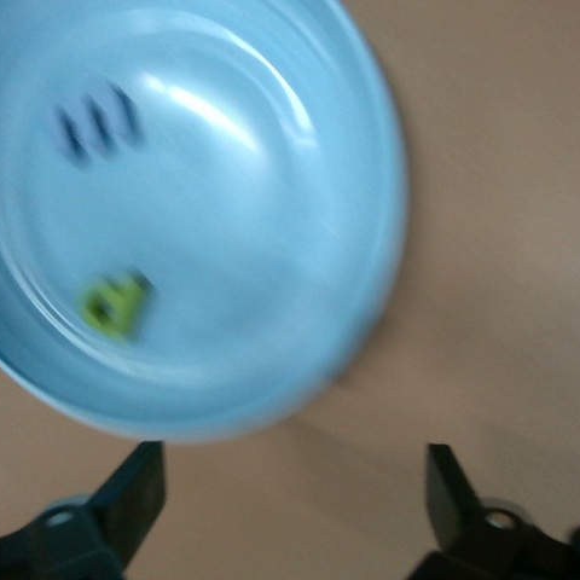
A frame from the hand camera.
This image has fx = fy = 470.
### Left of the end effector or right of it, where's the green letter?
left

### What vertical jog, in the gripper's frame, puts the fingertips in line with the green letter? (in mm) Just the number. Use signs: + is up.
+55

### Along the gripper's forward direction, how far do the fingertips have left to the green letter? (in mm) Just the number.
38

